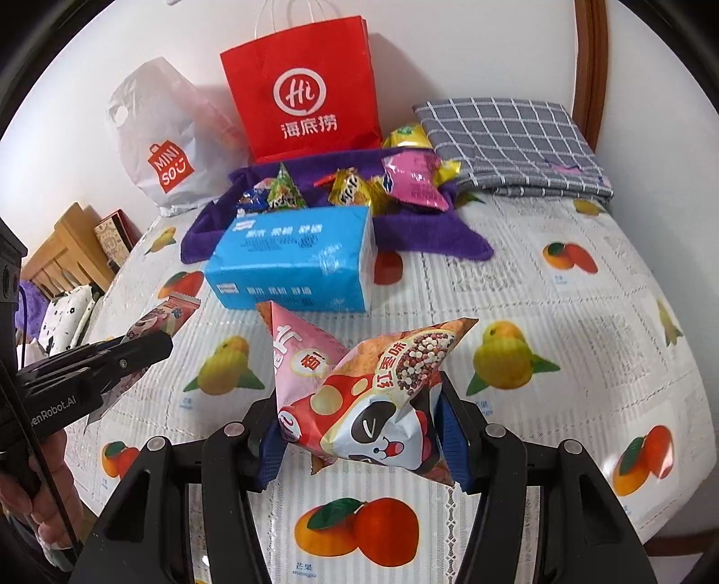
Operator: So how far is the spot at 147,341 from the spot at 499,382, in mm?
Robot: 242 mm.
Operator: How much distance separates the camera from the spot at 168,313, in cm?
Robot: 14.8 cm.
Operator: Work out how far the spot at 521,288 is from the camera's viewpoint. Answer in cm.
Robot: 23.9 cm.
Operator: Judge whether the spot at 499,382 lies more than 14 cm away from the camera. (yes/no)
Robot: Yes.
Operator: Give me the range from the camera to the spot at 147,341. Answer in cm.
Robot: 12.5 cm.
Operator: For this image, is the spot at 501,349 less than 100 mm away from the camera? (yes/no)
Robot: No.
